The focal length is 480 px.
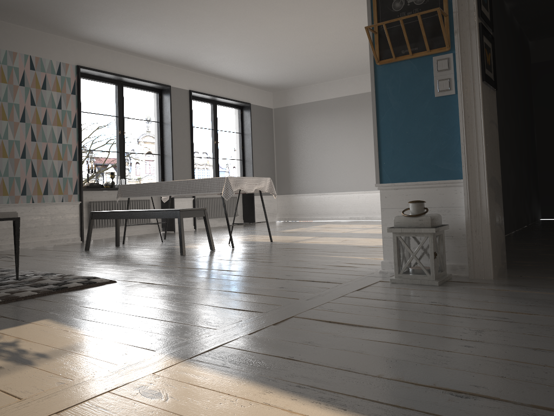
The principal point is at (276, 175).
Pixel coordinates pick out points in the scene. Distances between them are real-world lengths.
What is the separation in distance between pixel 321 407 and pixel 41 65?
22.3 feet

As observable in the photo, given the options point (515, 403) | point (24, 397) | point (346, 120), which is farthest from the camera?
point (346, 120)

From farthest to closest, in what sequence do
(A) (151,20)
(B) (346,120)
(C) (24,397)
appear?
(B) (346,120)
(A) (151,20)
(C) (24,397)

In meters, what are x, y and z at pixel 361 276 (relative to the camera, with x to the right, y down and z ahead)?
(0.55, 0.66, 3.11)

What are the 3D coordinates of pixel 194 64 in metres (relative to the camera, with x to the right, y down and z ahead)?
(-1.49, -2.00, 8.63)

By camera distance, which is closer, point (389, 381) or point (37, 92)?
point (389, 381)

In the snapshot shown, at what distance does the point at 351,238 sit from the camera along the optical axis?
19.1ft

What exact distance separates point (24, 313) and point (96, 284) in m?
0.76

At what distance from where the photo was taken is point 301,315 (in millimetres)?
2137

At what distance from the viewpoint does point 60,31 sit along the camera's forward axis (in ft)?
22.2

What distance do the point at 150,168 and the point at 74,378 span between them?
47.3 meters

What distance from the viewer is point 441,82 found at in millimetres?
3009

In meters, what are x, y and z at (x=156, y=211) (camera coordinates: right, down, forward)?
(-1.27, 0.38, 5.01)

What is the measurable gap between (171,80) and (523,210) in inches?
241

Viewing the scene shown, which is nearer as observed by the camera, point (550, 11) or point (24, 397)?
point (24, 397)

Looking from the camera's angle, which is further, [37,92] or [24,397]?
[37,92]

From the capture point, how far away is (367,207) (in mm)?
9798

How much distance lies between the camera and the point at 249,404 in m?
1.23

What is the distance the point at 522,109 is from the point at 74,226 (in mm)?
6746

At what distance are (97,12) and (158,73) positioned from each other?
2.32 meters

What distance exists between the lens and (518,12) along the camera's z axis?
22.2 ft

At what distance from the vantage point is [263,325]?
2.00 meters

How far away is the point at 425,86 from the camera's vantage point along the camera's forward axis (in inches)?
121
